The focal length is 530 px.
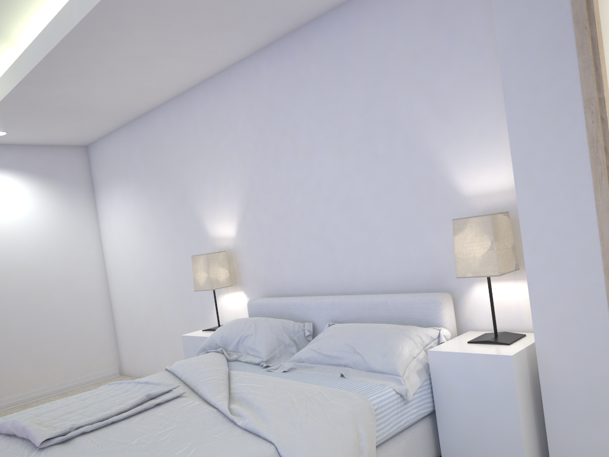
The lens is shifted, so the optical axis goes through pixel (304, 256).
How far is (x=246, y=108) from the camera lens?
12.3 feet

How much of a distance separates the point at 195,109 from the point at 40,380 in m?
3.11

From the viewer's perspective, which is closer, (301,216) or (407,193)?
(407,193)

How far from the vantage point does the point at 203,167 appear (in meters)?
4.20

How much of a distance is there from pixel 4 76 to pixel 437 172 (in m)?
3.10

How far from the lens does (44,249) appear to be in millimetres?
5293

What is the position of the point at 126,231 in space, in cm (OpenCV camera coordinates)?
(-178, -25, 527)

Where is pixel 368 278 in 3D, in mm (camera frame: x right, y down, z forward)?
(383, 132, 3156)

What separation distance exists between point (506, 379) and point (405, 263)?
3.11 ft

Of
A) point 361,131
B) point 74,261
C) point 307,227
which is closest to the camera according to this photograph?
point 361,131

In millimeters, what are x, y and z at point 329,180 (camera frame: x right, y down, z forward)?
(157, -474, 3274)

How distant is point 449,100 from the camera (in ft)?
8.68

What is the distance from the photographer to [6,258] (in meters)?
5.05

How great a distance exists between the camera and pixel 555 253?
82.2 inches

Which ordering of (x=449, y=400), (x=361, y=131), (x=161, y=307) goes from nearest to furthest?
(x=449, y=400), (x=361, y=131), (x=161, y=307)

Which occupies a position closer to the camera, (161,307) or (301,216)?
(301,216)

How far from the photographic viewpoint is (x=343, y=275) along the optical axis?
3.29 meters

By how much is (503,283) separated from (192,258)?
2.31 m

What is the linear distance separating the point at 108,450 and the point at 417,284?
1.75m

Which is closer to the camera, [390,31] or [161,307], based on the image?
[390,31]

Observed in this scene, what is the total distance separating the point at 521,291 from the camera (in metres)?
2.51

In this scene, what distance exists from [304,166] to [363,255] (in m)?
0.72

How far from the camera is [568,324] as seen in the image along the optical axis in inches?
82.1
